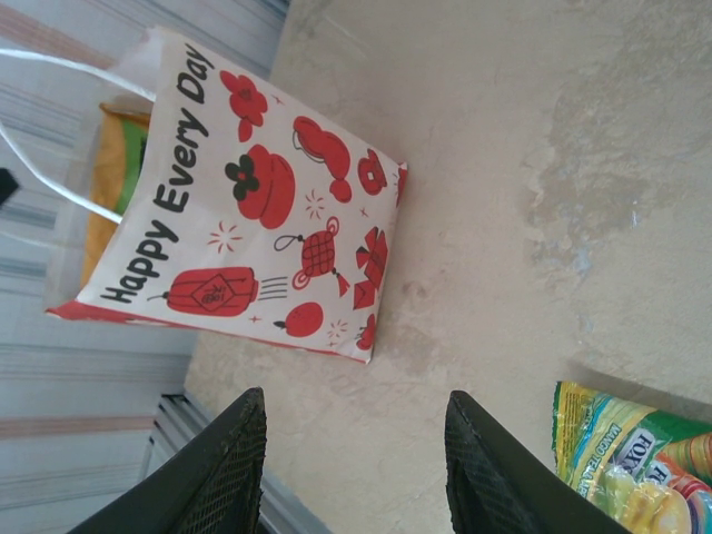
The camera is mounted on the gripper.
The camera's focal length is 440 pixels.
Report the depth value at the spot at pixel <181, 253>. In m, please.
approx. 0.269 m
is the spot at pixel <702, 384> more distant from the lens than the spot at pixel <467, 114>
no
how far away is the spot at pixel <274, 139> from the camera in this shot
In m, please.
approx. 0.308 m
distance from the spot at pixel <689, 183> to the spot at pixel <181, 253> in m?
approx. 0.321 m
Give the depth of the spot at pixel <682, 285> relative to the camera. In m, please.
approx. 0.267 m
